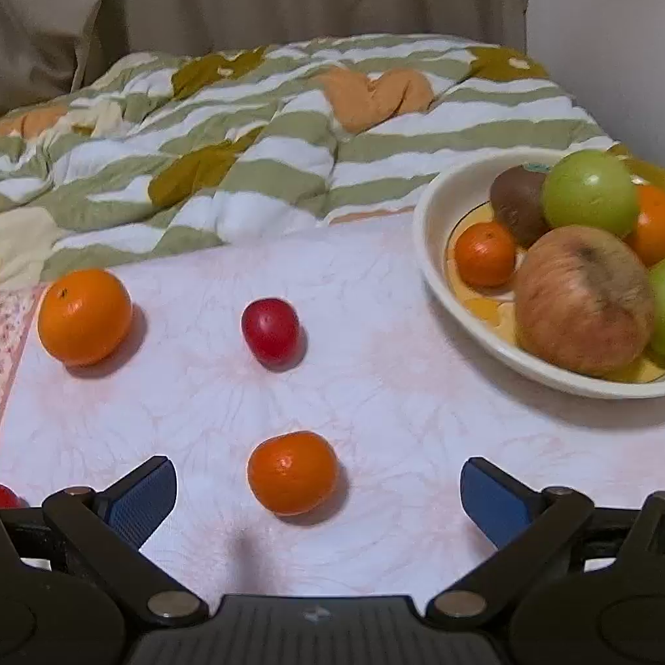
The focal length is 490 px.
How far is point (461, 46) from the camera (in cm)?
93.4
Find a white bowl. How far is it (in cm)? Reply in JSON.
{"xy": [463, 188], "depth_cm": 29.2}
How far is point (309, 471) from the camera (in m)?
0.185
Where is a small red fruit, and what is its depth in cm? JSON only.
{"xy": [269, 324], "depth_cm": 24.2}
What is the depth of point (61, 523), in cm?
7.7
